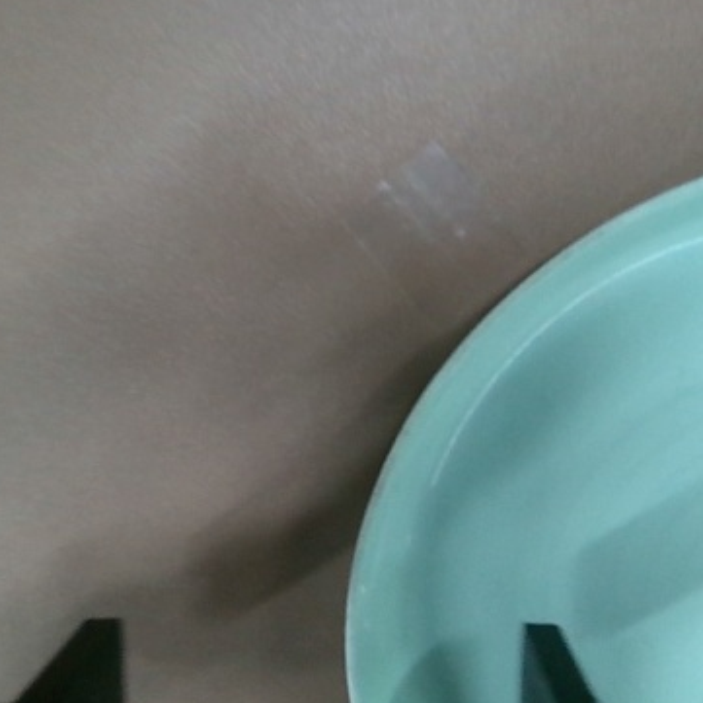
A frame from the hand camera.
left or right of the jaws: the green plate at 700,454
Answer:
Relative to the gripper, the green plate at 700,454 is on the right.
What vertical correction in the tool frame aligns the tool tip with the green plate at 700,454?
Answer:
Seen from the wrist camera, the green plate at 700,454 sits off the gripper axis vertically, at 4.5 cm up.
